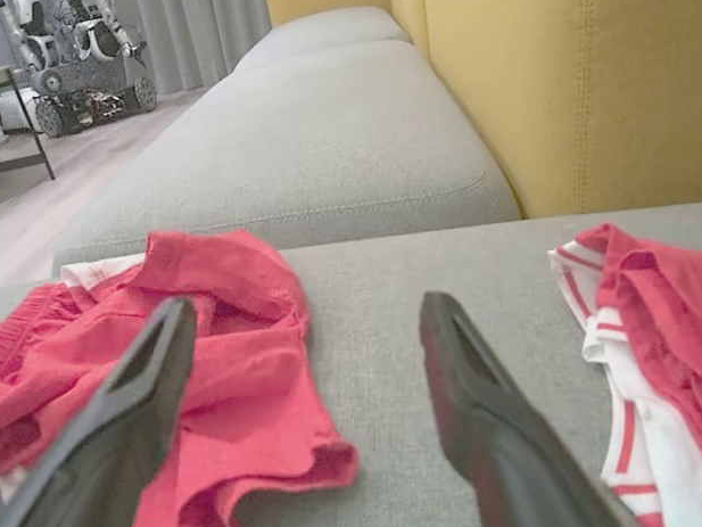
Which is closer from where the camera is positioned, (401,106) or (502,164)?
(502,164)

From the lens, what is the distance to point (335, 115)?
818 mm

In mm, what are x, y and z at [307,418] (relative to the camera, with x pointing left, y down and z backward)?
(19, 66, -239)

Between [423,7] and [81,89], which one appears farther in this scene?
[81,89]

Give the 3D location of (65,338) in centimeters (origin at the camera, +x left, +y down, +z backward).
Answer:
(13.9, 3.7, -26.1)

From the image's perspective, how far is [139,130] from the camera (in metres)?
2.81

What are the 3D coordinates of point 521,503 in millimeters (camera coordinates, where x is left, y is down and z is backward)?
(-20, 29, -69)

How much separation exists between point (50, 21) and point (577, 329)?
3909 mm

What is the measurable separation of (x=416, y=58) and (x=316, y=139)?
61.9 cm

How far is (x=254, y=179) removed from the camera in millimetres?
660

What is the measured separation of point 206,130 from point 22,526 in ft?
2.84

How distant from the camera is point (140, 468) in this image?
0.08 metres

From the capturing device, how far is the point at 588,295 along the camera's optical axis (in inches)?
11.33

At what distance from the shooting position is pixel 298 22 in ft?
8.27

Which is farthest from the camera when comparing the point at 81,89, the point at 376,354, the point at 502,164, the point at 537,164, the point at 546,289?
the point at 81,89

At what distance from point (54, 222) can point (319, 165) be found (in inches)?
56.89

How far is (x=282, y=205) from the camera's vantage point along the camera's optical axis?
24.28 inches

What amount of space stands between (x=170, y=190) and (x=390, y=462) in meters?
0.54

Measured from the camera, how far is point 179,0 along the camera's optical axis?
3476mm

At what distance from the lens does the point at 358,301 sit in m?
0.34

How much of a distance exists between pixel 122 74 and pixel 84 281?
327.0 cm

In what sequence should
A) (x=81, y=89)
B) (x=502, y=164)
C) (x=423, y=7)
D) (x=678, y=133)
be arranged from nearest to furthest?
1. (x=678, y=133)
2. (x=502, y=164)
3. (x=423, y=7)
4. (x=81, y=89)

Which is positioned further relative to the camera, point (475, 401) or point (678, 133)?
point (678, 133)
